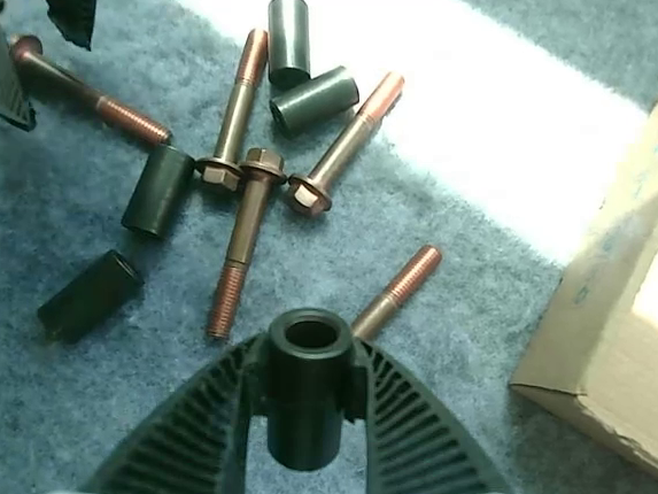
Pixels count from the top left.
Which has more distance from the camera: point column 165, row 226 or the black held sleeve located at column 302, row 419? point column 165, row 226
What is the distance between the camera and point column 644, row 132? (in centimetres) 22.2 cm
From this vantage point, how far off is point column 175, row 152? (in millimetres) 198 mm
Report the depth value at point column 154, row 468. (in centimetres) 8.1 cm
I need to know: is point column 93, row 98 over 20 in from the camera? nope
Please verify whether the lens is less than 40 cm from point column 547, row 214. yep
